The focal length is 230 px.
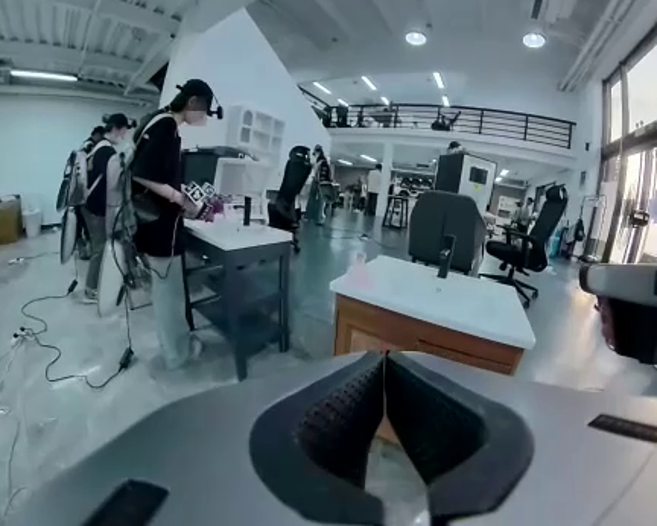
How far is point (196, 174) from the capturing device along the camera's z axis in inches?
89.73

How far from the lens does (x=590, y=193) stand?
2715mm

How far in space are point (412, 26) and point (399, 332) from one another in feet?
25.633

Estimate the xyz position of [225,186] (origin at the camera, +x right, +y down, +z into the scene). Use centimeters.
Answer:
(-84.2, -59.3, 177.7)

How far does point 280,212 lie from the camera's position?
93.83 inches

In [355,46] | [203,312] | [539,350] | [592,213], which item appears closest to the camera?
[539,350]

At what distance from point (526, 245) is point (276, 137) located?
4.333 metres

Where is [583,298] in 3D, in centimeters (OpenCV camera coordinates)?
(276.2, 50.7, 160.2)

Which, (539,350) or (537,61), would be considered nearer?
(539,350)

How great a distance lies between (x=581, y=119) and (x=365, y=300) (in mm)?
7308

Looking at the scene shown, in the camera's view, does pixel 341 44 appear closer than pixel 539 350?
No

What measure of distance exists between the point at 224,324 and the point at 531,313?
2304 mm

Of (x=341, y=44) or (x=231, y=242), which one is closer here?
(x=231, y=242)

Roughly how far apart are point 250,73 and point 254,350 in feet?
13.513

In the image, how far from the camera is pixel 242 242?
1126 millimetres

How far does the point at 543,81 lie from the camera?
10.688 feet

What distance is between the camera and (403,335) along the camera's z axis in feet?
2.152

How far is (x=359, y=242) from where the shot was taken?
11.524 ft

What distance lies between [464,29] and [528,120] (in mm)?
3067

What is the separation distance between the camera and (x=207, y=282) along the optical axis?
1.443 meters

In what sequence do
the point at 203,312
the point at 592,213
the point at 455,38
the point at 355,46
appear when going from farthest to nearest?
the point at 355,46, the point at 455,38, the point at 592,213, the point at 203,312

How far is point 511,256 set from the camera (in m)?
1.640

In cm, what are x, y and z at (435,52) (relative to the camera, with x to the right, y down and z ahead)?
(280.7, -612.6, 455.0)
